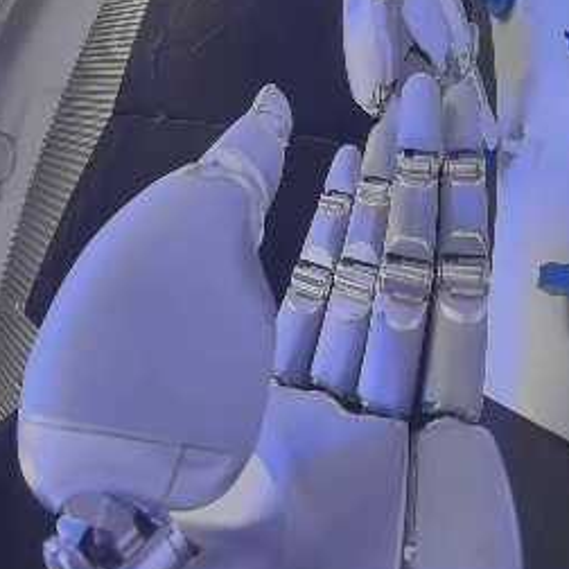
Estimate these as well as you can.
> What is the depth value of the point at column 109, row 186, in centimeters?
approximately 99.5 cm
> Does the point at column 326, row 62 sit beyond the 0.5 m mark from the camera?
yep
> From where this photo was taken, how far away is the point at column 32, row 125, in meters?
approximately 1.203 m
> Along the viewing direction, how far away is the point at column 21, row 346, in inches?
approximately 40.6 in
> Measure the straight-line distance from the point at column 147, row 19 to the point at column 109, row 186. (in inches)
approximately 26.3 in
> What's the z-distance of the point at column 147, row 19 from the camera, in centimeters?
approximately 106.0 cm
